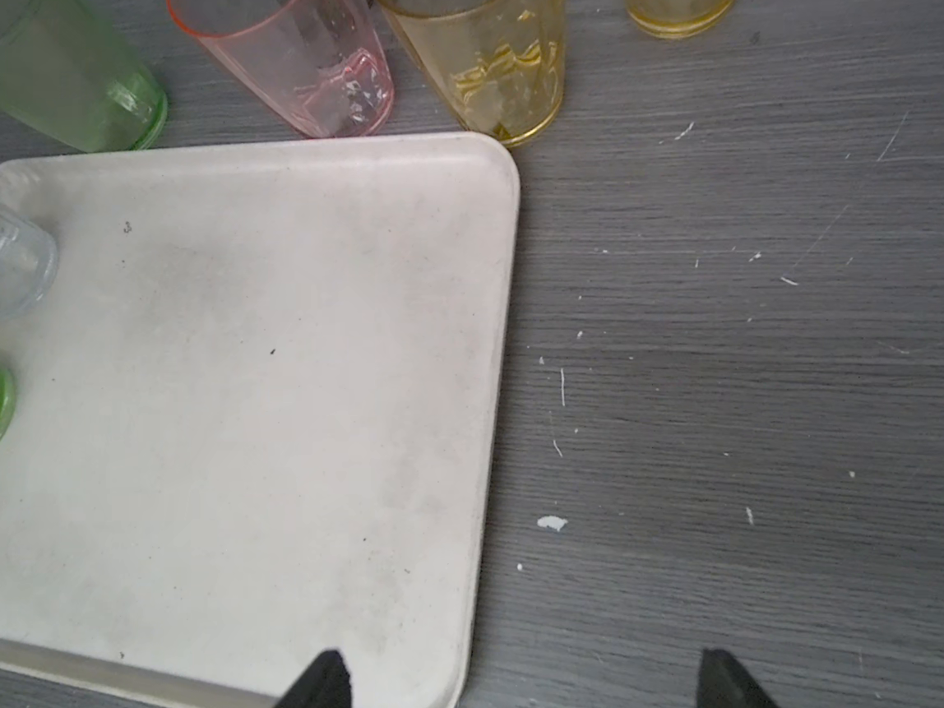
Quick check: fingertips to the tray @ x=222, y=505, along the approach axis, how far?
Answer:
Approx. 0.152 metres.
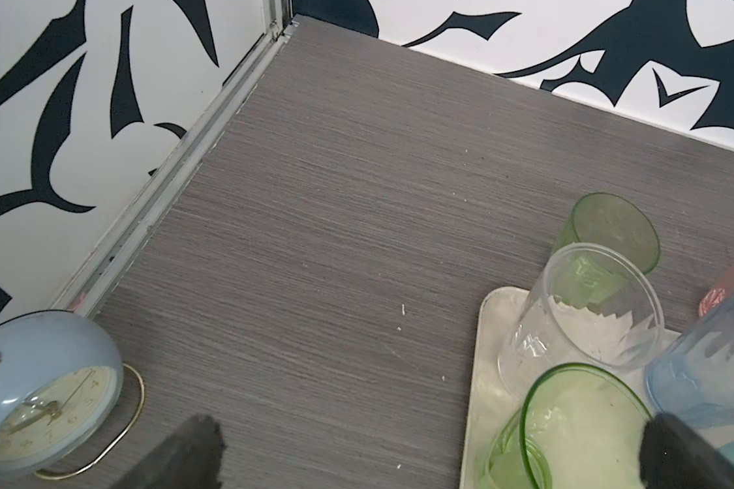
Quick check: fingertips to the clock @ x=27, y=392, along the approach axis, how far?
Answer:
Approx. 0.109 metres.
